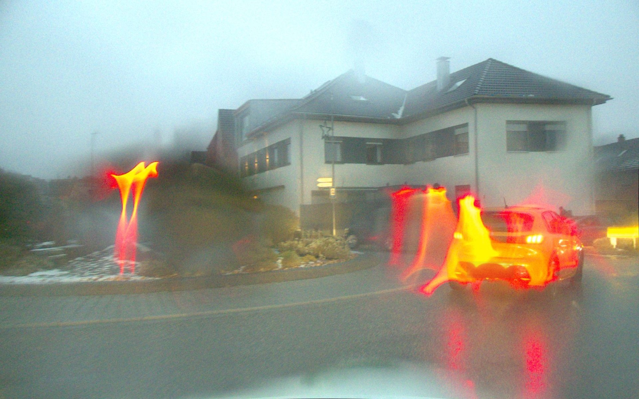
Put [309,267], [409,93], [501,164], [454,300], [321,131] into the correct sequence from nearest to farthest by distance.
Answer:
1. [454,300]
2. [309,267]
3. [501,164]
4. [321,131]
5. [409,93]

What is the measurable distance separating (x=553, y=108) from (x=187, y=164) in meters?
39.9

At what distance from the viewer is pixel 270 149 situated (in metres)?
39.5

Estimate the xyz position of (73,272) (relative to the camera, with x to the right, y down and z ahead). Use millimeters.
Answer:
(-4569, 1324, 9784)

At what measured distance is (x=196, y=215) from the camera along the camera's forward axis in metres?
12.9

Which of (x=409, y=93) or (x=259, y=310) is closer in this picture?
(x=259, y=310)

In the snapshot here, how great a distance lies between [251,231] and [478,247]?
4.71m

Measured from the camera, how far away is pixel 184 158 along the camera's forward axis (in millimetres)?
58587

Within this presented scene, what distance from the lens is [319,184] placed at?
32148mm

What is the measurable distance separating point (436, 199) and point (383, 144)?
216 inches

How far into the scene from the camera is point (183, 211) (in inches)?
510

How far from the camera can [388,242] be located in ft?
69.2

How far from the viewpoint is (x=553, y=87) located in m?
31.6

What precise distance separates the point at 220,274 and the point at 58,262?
339 cm

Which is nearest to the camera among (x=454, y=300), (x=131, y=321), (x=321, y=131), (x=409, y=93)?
(x=131, y=321)

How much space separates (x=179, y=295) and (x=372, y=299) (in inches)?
120

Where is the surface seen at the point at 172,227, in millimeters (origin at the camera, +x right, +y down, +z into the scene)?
(-3725, 741, 13189)

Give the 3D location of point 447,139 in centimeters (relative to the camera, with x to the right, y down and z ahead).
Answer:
(753, -331, 3289)

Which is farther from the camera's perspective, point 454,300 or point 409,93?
point 409,93

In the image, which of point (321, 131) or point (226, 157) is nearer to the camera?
point (321, 131)

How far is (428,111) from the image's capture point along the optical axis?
33640 mm

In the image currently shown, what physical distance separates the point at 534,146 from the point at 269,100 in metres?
21.6

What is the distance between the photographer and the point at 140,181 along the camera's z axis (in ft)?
48.9
